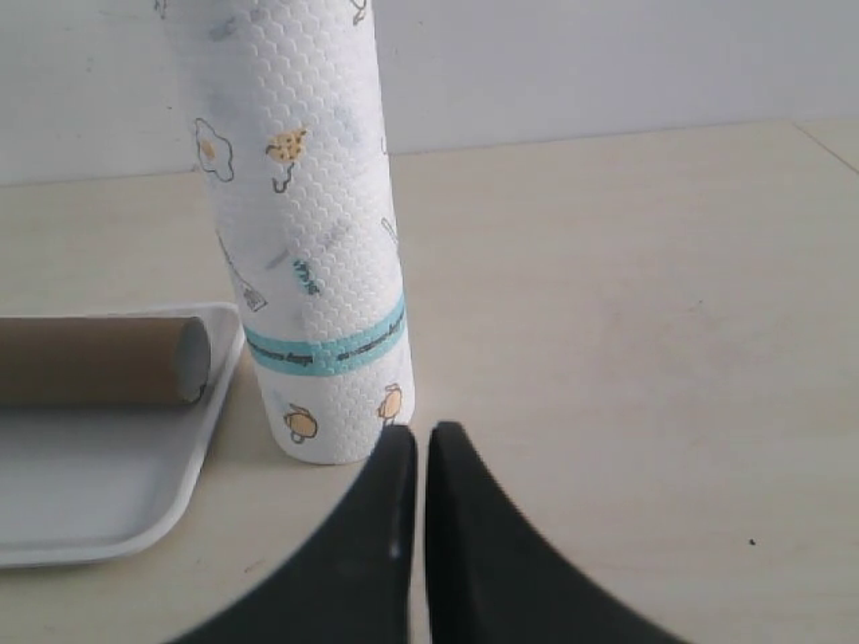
Q: Ranking the objects by how close they appear to the image's bottom edge, closest first, does the cardboard tube rank above the roll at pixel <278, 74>?
A. no
B. yes
A: B
Q: Which side of the cardboard tube is the inner side, facing the roll, in the image, left or right?
A. left
B. right
A: B
Q: In the horizontal range covered by the cardboard tube and the roll, is the roll at the right or left end?
A. right
B. left
A: A
Q: Which side edge of the image, left or right, would the tray at pixel <97, 482> reach first if pushed sideways along the shortest route out?
A. left
B. right
A: A
Q: If you slide a sheet of paper up over the printed photo from its bottom edge, which of the roll or the cardboard tube gets hidden first?
A. the cardboard tube
B. the roll
A: A
